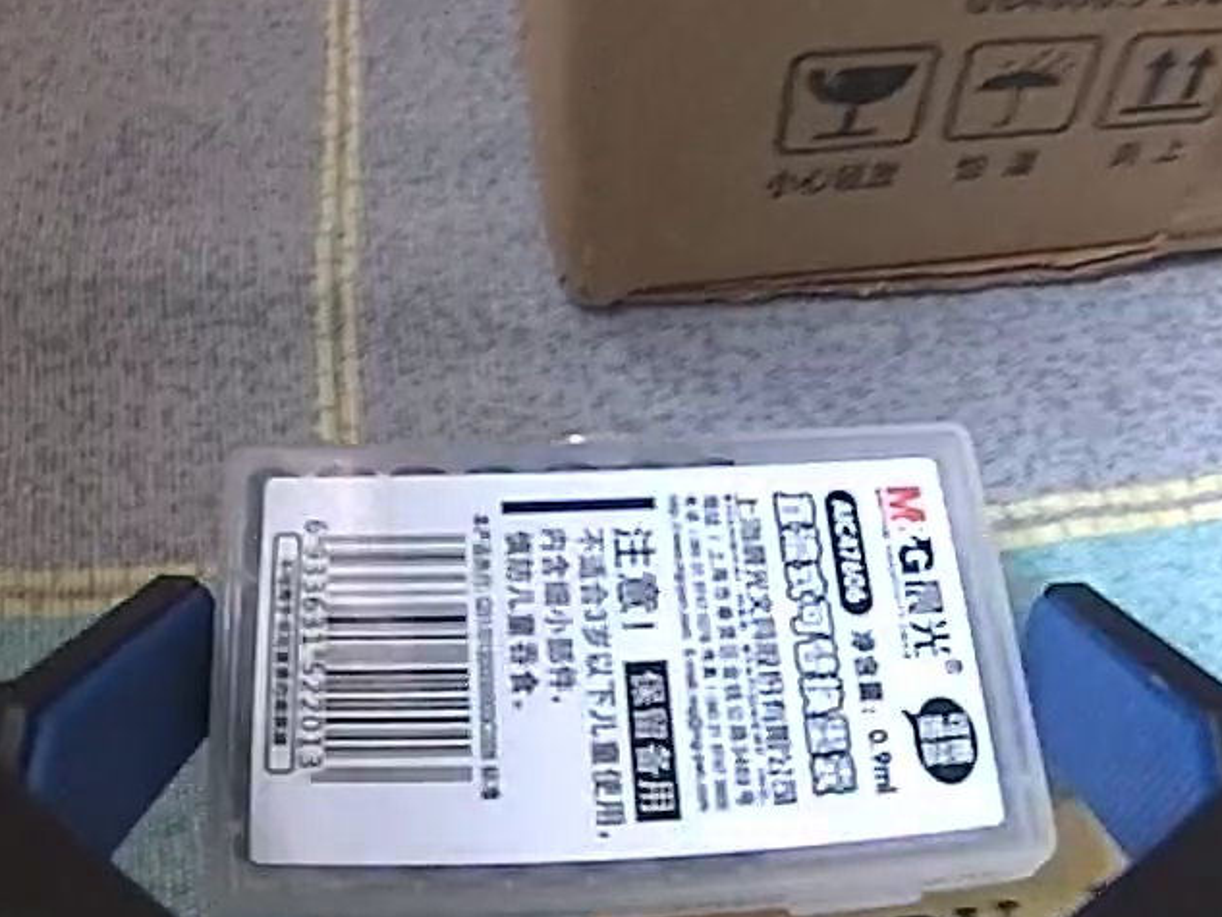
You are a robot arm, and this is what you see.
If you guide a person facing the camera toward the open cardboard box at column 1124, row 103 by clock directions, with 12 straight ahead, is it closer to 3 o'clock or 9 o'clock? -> 9 o'clock
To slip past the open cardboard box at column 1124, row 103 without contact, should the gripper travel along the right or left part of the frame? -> left
